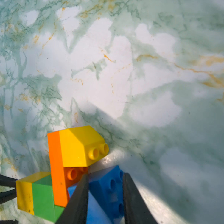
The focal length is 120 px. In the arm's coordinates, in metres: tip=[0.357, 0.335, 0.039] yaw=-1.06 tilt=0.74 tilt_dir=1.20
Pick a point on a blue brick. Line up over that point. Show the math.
Blue brick: pixel (107, 186)
Going straight down, the gripper lands at: (102, 180)
Gap right in the picture ≈ 0.006 m
Gap up in the picture ≈ -0.002 m
Picture right, in the arm's axes = (cos(yaw), sin(yaw)) = (cos(-1.06), sin(-1.06)) = (0.489, -0.872)
Picture up, in the arm's axes = (-sin(yaw), cos(yaw)) = (0.872, 0.489)
Move = gap right * picture right + gap up * picture up = 0.006 * (0.489, -0.872) + (-0.002) * (0.872, 0.489) = (0.001, -0.006) m
Goal = tip + move = (0.357, 0.335) + (0.001, -0.006) = (0.358, 0.329) m
Distance to move = sqrt(0.001^2 + (-0.006)^2) = 0.006 m
Lined up to begin with (within 0.02 m)? 0.006 < 0.02, so yes
